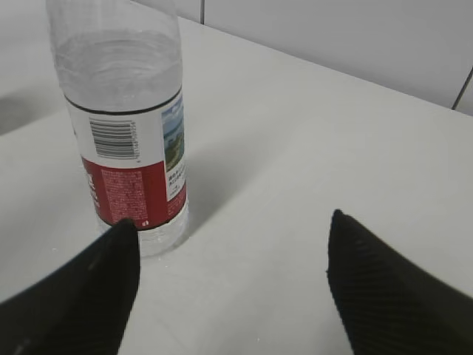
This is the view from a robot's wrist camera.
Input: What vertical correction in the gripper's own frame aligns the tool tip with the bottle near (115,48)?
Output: Up: 2.0 in.
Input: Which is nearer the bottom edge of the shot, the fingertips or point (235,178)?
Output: The fingertips.
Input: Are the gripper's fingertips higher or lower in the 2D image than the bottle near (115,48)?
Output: Lower.
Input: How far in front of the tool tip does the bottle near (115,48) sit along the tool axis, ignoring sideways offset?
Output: Roughly 3.1 in.
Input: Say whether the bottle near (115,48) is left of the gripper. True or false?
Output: True.
